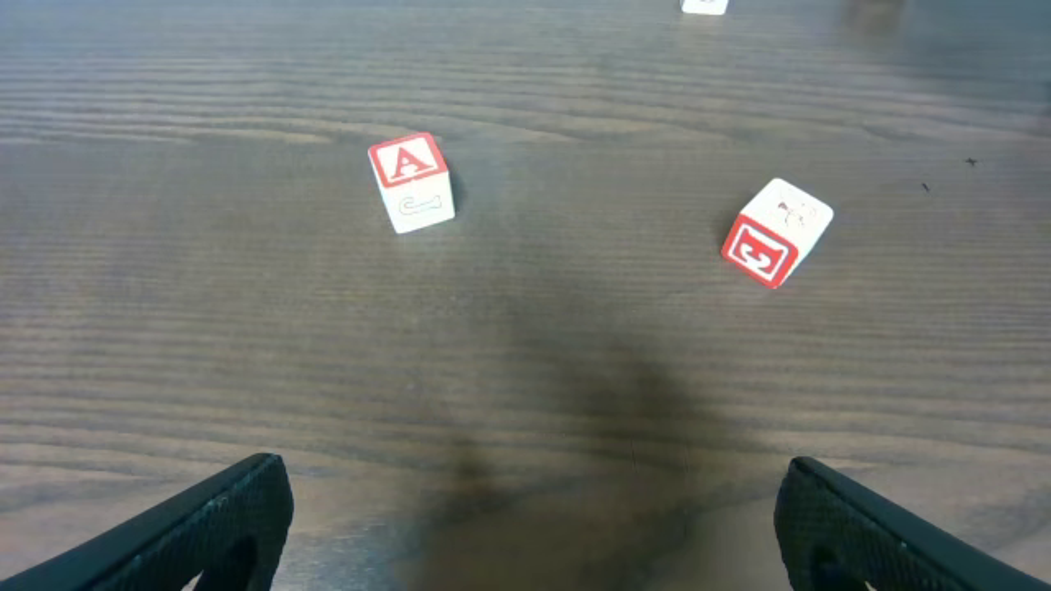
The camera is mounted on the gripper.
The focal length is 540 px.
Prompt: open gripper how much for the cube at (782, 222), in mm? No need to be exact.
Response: Close to 31 mm.

